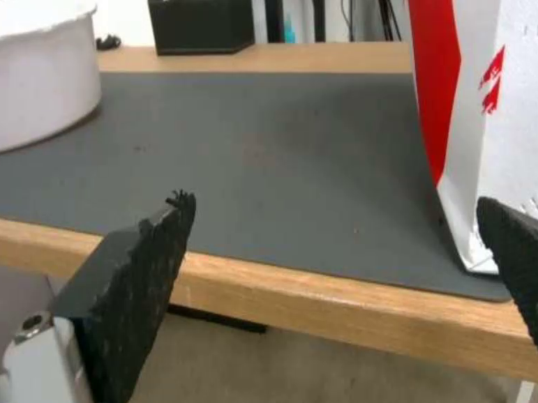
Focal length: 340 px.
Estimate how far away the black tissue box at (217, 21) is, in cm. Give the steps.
Actual size ~ 23.0 cm
Opposite edges: (152, 27), (253, 19)
Apparent size = sqrt((253 - 152)**2 + (27 - 19)**2) = 101 px
Depth = focal length * actual size / apparent size = 340 * 23.0 / 101 = 77.4 cm
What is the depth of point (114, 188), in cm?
32.5
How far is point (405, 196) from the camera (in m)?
0.282
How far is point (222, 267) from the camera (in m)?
0.240
